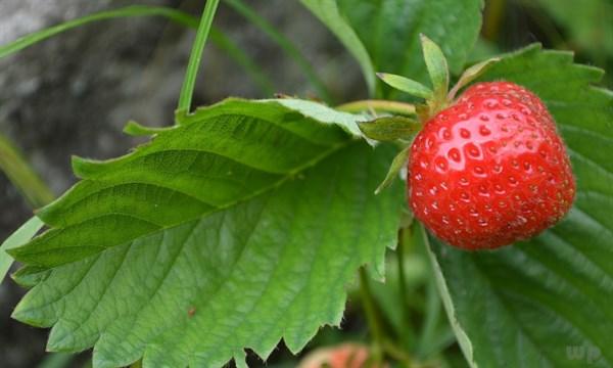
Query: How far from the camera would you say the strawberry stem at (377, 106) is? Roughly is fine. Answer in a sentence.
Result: Looking through the camera, the strawberry stem at (377, 106) is about 21 cm away.
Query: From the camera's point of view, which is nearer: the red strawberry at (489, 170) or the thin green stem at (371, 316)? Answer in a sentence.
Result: Between the thin green stem at (371, 316) and the red strawberry at (489, 170), the nearer to the camera turns out to be the red strawberry.
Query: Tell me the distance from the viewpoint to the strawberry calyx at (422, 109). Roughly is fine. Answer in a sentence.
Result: In this image, the depth of the strawberry calyx at (422, 109) is roughly 19 cm.
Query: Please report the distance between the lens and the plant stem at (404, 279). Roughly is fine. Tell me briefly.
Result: The plant stem at (404, 279) sits 23 cm from the camera.
